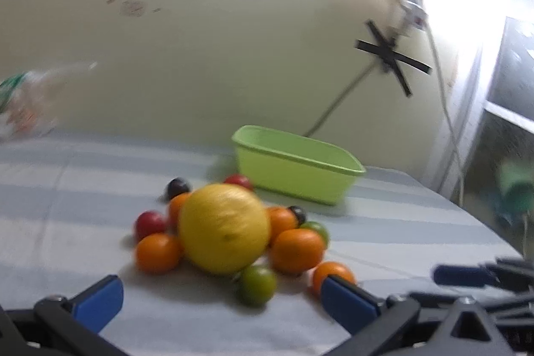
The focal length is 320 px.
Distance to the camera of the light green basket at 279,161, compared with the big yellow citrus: farther.
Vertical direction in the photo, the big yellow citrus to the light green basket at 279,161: up.
